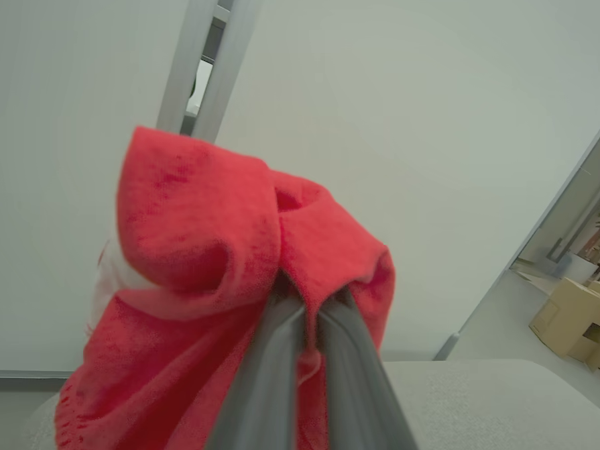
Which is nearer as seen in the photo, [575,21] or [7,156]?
[7,156]

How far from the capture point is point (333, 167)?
2.109ft

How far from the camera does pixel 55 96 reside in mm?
429

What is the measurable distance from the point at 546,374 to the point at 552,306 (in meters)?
1.79

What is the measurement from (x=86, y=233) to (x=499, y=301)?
2.84 m

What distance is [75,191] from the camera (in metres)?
0.49

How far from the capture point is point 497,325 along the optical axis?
2078mm

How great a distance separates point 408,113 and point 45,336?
79.6cm

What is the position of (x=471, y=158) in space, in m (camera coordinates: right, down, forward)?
(0.402, -0.155, 0.770)

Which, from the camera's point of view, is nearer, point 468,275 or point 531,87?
point 531,87

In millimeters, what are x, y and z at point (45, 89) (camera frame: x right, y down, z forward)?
(-336, -179, 420)

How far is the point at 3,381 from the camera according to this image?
600mm

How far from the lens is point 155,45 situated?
0.45 meters

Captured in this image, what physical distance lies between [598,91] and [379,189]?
0.67m

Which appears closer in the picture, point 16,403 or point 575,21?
point 16,403

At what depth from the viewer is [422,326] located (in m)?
1.03

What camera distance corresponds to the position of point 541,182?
3.008ft

